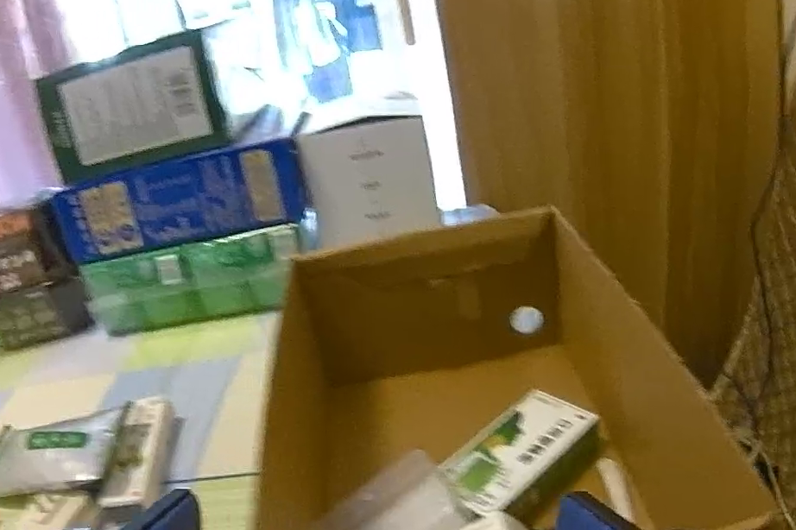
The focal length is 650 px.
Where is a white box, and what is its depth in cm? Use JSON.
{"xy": [363, 154], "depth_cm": 63.2}
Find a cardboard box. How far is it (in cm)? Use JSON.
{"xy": [397, 350], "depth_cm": 54.5}
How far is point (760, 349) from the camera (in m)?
0.824
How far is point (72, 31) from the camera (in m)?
1.407
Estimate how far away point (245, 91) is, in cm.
66.4
